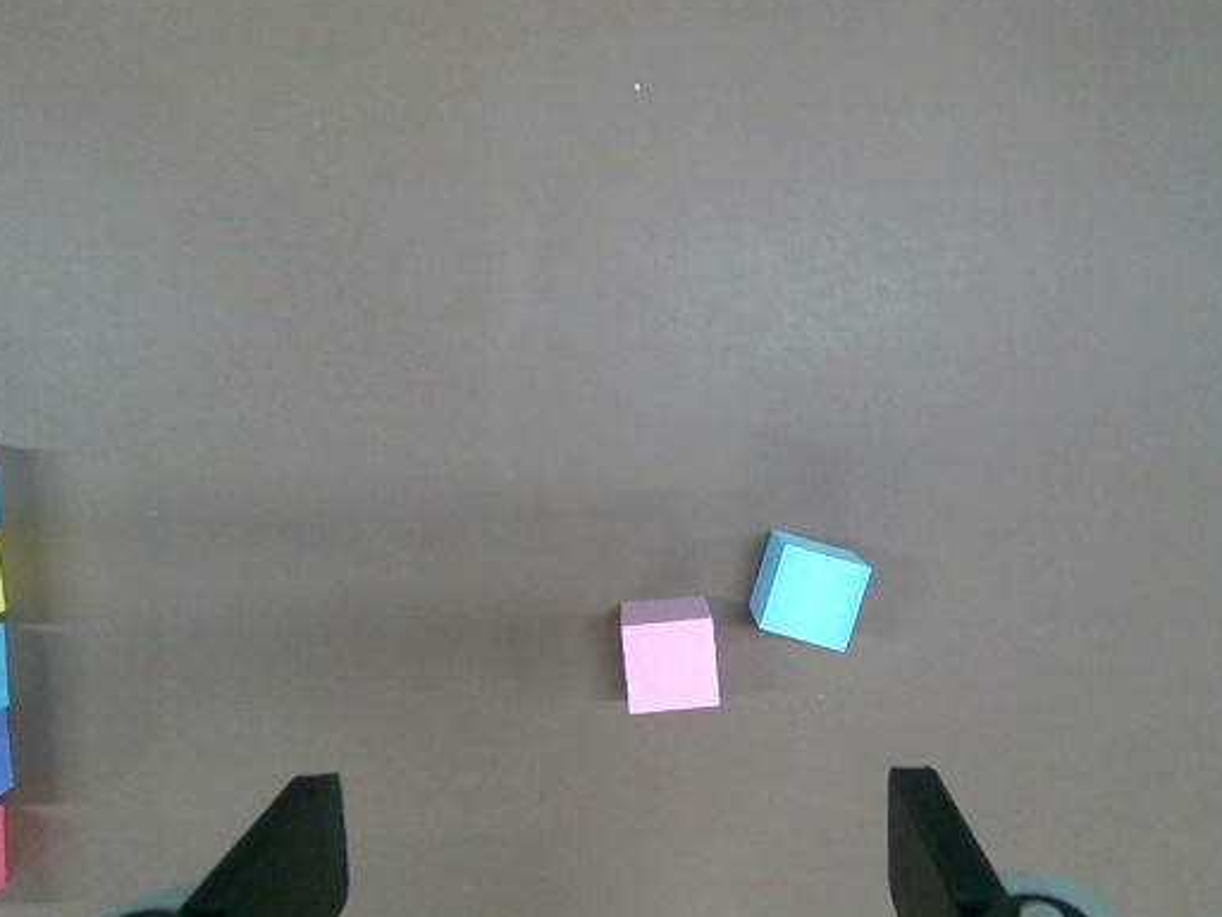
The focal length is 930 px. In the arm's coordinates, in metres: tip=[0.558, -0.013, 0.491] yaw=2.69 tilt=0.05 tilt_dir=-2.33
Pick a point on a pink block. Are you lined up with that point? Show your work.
Pink block: at (664, 636)
Spot straight below the gripper: (646, 488)
Offset right in the image ≈ 0.012 m
Offset up in the image ≈ -0.091 m
Image right, in the arm's axes = (cos(yaw), sin(yaw)) = (cos(2.69), sin(2.69)) = (-0.900, 0.436)
Image up, in the arm's axes = (-sin(yaw), cos(yaw)) = (-0.436, -0.900)
Move = offset right × image right + offset up × image up = 0.012 × (-0.900, 0.436) + (-0.091) × (-0.436, -0.900) = (0.029, 0.087) m
Target = tip + move = (0.558, -0.013) + (0.029, 0.087) = (0.587, 0.074) m
Length of the move = √(0.029² + 0.087²) = 0.092 m
Lined up (within 0.02 m)? 0.092 ≥ 0.02, so no
